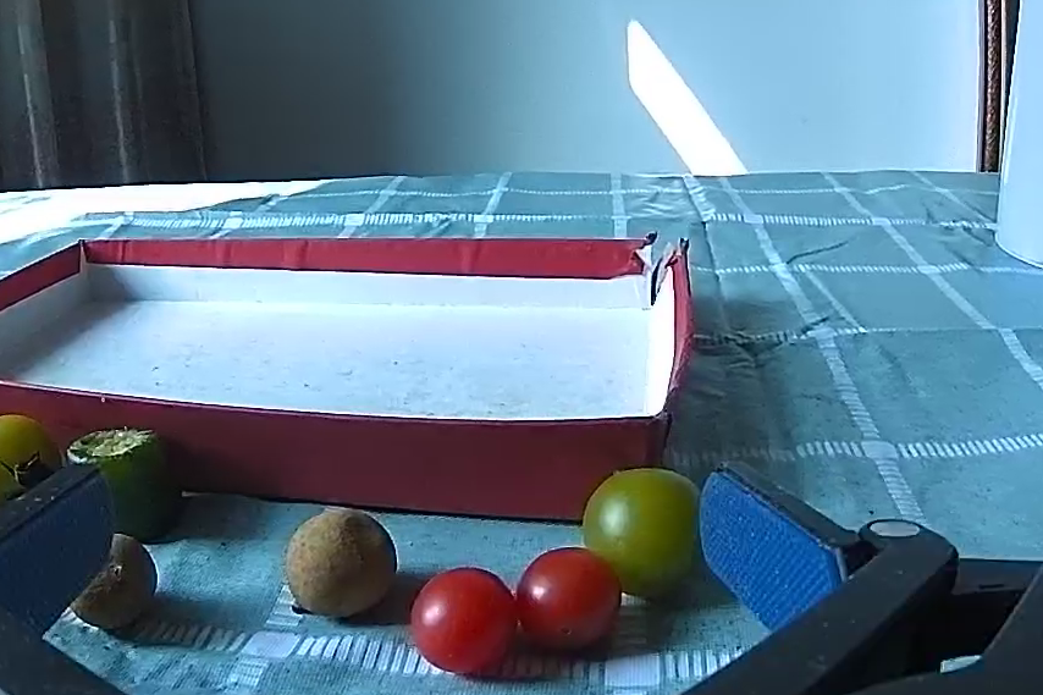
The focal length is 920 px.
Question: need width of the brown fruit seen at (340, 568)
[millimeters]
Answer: About 29 mm, judging by the image.

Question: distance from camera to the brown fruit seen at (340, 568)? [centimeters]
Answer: I'd estimate 22.2 cm.

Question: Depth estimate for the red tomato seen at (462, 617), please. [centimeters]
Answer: Depth: 19.8 cm.

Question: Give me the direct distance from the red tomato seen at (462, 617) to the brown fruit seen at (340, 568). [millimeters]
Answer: Roughly 38 mm.

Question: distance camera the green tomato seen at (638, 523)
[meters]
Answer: Somewhere near 0.218 m.

